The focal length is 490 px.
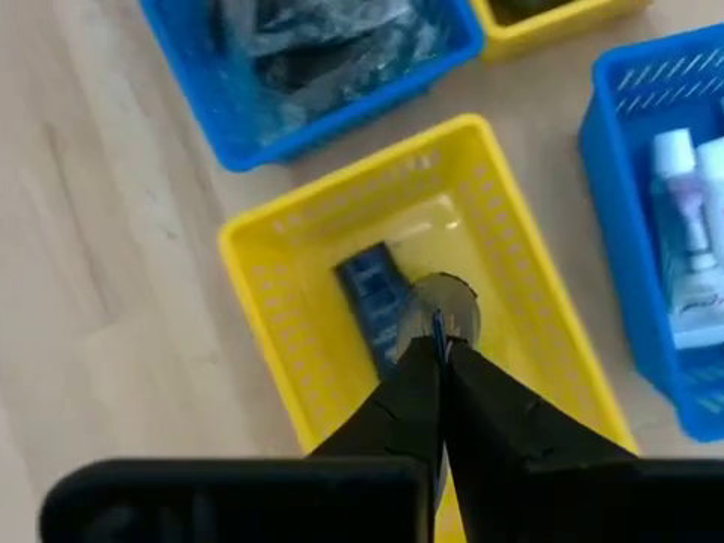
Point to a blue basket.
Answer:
[626, 272]

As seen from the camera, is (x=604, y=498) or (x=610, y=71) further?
(x=610, y=71)

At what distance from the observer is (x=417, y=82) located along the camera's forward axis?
18.9 cm

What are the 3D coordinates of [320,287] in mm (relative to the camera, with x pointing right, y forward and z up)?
(-20, 242, -8)

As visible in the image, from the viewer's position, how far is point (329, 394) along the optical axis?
0.22m

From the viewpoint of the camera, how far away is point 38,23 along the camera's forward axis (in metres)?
0.26

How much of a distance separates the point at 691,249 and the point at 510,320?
8.5 centimetres

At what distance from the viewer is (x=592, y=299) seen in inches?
9.26

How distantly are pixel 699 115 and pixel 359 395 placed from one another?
0.698 feet

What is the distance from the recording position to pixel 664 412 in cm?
23.0

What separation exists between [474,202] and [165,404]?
0.602ft

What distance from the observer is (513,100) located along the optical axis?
24.2 centimetres

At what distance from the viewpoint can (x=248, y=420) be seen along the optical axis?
0.25 metres

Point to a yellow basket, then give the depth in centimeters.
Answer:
(272, 326), 19.4 centimeters

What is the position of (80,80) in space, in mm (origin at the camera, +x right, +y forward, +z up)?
(-145, 260, 99)

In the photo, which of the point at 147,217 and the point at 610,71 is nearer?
the point at 610,71

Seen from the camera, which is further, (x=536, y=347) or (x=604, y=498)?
(x=536, y=347)

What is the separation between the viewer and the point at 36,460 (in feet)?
0.84

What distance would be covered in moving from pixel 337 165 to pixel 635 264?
0.14 metres
